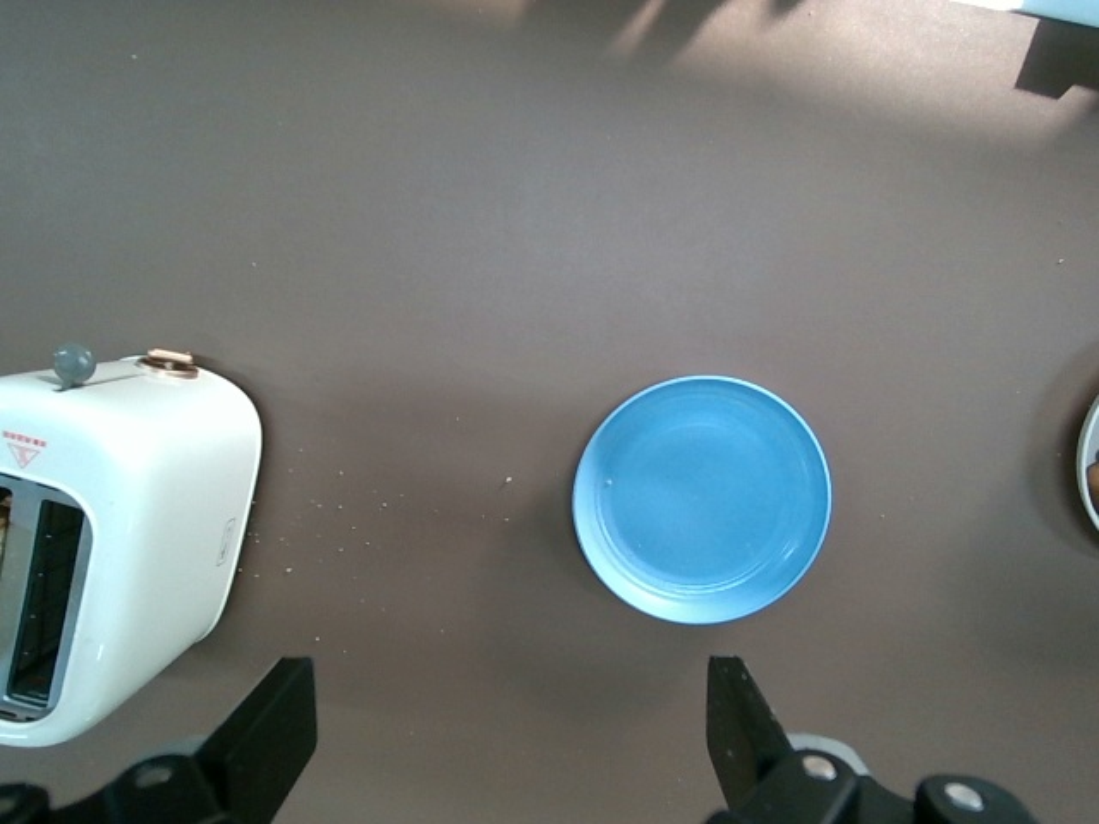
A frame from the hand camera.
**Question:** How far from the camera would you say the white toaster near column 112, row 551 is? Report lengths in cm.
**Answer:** 37.8 cm.

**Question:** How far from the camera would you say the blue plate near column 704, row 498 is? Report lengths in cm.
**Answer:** 53.3 cm.

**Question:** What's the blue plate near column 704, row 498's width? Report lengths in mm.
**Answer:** 201 mm.

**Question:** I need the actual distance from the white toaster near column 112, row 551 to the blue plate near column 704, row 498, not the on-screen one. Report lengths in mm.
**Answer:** 405 mm.

